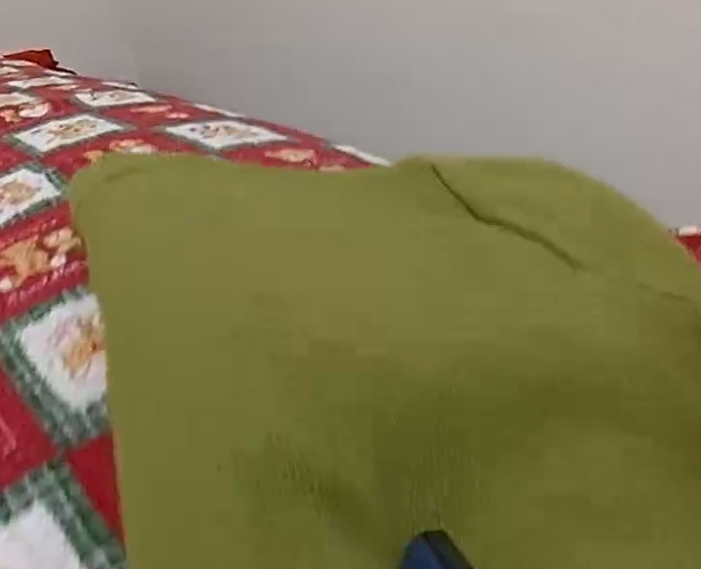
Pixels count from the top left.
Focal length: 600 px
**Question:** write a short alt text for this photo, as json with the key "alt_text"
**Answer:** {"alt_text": "a green piece of fabric in front of a red, white and green patterned cloth, with a plain pale wall behind"}

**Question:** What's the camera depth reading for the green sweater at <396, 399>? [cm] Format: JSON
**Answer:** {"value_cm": 13.1}

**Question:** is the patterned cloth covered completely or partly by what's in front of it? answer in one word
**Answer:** partly

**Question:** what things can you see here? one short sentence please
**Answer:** there's a green piece of fabric, a patterned cloth with red and white squares, a plain wall and the tip of something dark blue at the bottom.

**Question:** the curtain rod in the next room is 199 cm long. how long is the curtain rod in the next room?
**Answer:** the curtain rod in the next room is 199 cm long.

